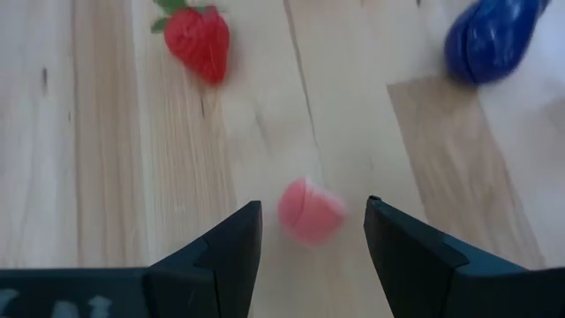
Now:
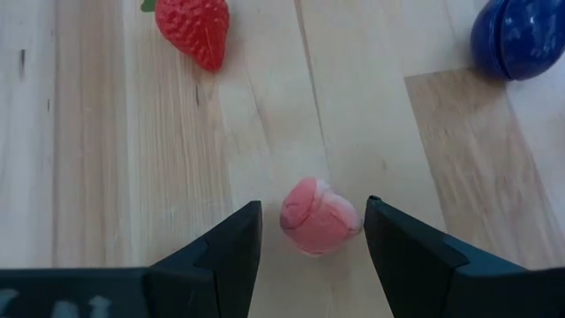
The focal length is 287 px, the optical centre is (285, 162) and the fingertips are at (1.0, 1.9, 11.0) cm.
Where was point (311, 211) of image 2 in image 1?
[306, 205]
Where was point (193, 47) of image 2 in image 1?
[198, 65]
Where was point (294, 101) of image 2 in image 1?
[289, 109]
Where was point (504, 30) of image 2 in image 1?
[470, 43]
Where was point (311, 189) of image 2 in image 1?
[305, 187]
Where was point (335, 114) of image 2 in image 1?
[326, 120]
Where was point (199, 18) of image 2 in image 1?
[203, 40]
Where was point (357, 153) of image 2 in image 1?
[347, 154]
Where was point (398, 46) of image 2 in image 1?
[380, 57]
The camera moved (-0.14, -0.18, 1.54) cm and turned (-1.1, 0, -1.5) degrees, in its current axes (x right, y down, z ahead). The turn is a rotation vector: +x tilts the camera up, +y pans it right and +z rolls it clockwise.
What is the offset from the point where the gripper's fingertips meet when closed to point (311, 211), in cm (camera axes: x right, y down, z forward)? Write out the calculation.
Same point in image 1: (306, 205)
Lens distortion: small
With the camera's turn undone = (306, 205) rotated by (1.1, 0, 1.5) degrees = (305, 200)
Parallax in y = 200 − 211 = -11 px
Pixels from centre = 200 − 162 = 38 px
Depth = (focal length × move down − pixels from centre × move ahead) / parallax = (287 × (-0.18) − 38 × 1.54) / (-11) = (-51.66 − 58.52) / (-11) = -110.18 / (-11) = 10.0 cm
Right of the camera = (x − centre x) × depth / focal length = (311 − 285) × 10.0 / 287 = 0.9 cm
Down from the camera = (y − centre y) × depth / focal length = (211 − 162) × 10.0 / 287 = 1.7 cm
From the fingertips = (right, down, depth) − fingertips = (0.9, 1.7, 10.0) − (1.0, 1.9, 11.0) = (-0.1, -0.2, -1.0) cm
Between the fingers? yes
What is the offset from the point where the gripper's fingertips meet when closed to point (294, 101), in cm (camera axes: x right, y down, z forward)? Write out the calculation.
Same point in image 1: (289, 109)
Lens distortion: small
With the camera's turn undone = (289, 109) rotated by (1.1, 0, 1.5) degrees = (290, 103)
Parallax in x = 290 − 294 = -4 px, too small to triangulate
Estimated depth ≈ 13.1 cm
Right of the camera = (x − centre x) × depth / focal length = (294 − 285) × 13.1 / 287 = 0.4 cm
Down from the camera = (y − centre y) × depth / focal length = (101 − 162) × 13.1 / 287 = -2.8 cm
From the fingertips = (right, down, depth) − fingertips = (0.4, -2.8, 13.1) − (1.0, 1.9, 11.0) = (-0.6, -4.7, 2.1) cm
Between the fingers? no
